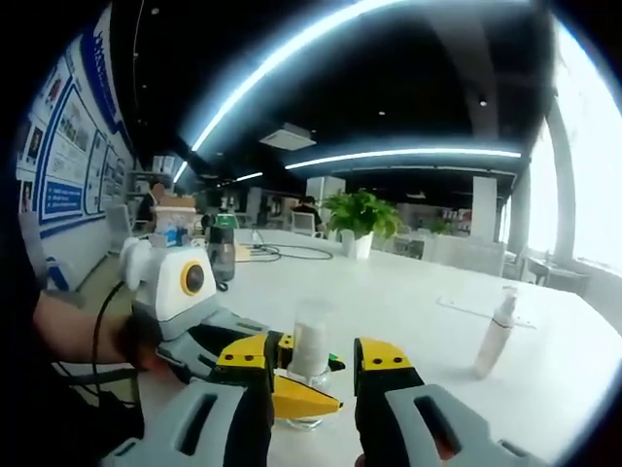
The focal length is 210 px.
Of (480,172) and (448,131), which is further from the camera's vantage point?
(480,172)

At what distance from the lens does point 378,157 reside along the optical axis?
4267mm

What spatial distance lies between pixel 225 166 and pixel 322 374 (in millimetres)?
6055

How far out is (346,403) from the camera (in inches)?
6.14

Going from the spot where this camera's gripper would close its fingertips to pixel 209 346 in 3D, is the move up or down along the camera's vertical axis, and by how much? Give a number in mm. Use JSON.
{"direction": "down", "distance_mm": 27}

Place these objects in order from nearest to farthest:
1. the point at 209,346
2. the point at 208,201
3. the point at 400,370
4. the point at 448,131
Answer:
the point at 400,370 < the point at 209,346 < the point at 448,131 < the point at 208,201

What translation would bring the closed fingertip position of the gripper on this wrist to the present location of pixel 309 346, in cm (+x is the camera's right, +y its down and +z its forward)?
(-1.8, 1.1, -1.1)

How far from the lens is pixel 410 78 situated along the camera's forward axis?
1769 millimetres

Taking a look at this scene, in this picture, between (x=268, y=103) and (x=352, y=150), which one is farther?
(x=352, y=150)

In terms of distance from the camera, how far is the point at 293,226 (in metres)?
3.870

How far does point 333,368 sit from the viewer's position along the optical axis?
137 mm

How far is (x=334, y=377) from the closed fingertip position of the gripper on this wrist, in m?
0.122

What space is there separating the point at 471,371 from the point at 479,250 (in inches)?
39.27

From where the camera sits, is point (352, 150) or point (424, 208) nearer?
point (352, 150)

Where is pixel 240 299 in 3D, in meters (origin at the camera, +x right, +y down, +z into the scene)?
(-0.158, 0.117, 0.376)

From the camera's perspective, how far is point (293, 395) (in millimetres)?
96

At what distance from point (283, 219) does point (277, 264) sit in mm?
5109

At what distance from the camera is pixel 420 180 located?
4.807 metres

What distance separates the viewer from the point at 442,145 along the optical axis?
3.130 metres

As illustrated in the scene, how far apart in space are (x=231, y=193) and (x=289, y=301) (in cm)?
582.8

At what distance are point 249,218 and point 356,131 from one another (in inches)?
148.50

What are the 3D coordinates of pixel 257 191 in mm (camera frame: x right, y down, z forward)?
(-1812, -1403, 5604)

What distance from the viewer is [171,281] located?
11.6 cm

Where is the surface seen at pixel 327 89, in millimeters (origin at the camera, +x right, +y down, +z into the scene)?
(91, -2101, 2312)

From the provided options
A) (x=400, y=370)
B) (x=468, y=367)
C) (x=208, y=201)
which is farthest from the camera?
(x=208, y=201)

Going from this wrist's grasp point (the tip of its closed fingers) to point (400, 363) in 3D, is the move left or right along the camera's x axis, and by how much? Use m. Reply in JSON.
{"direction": "right", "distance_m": 0.023}

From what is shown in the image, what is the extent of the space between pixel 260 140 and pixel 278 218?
2.344 meters
